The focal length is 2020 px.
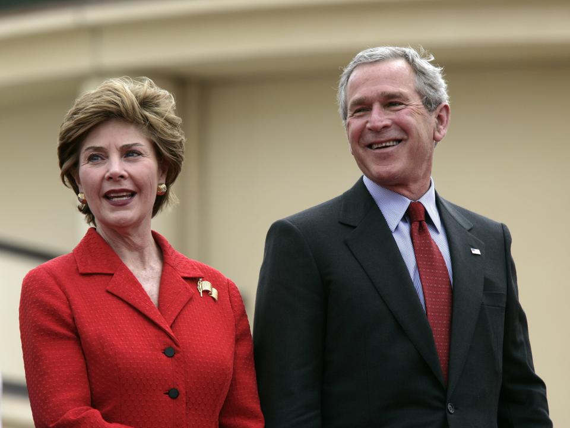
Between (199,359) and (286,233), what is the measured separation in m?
0.66

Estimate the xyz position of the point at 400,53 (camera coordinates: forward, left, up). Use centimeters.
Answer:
(754, -43, 60)

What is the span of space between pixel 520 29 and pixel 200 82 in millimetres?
3160

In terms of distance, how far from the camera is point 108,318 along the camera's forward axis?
653 cm

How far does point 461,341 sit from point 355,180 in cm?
888

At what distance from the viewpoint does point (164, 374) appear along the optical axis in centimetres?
648

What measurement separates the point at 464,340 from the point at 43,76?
9797mm

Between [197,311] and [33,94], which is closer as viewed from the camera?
[197,311]

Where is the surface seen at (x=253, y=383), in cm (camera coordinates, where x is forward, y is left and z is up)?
(700, 11, -59)

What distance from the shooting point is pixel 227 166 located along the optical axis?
16828 mm

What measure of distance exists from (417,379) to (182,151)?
1268 mm

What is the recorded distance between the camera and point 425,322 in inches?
271

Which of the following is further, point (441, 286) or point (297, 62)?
point (297, 62)

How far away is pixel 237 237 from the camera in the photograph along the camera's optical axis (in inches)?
658

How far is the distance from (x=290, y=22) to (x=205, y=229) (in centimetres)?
269

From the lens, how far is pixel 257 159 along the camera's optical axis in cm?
1662

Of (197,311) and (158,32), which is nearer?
(197,311)

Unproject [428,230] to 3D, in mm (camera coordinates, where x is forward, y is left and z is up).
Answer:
(7398, -527, -62)

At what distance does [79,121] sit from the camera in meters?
6.81

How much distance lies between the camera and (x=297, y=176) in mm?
16328

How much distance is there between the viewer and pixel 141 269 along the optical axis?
23.3ft
